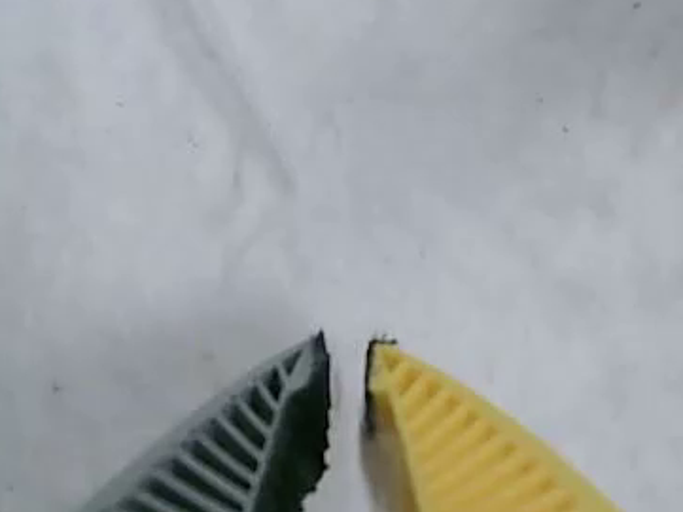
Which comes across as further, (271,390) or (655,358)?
(655,358)

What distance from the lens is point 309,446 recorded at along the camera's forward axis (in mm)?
123

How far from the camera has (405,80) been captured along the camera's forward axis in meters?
0.21

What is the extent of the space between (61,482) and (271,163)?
0.277 ft

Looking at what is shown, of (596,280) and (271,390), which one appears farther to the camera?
(596,280)

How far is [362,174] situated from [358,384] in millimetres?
49

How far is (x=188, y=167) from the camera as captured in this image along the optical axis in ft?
0.68

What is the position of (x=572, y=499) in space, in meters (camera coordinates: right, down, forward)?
(0.027, 0.028, 0.099)

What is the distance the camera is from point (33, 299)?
203mm

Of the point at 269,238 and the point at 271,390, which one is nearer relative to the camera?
the point at 271,390

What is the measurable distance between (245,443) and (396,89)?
11.6cm

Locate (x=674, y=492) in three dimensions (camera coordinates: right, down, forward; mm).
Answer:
(69, 49, 177)

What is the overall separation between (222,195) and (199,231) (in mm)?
10

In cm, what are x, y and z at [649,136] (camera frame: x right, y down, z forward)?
(7.3, -2.8, 19.6)

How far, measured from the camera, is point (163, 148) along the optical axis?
0.21 meters

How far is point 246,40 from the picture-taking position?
21.2 cm

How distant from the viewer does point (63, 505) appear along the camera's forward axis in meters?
0.19

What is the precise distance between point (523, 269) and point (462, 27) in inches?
2.47

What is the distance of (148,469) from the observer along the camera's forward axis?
10.4cm

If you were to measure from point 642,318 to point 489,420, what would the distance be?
8.5cm

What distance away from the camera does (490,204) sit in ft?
0.64
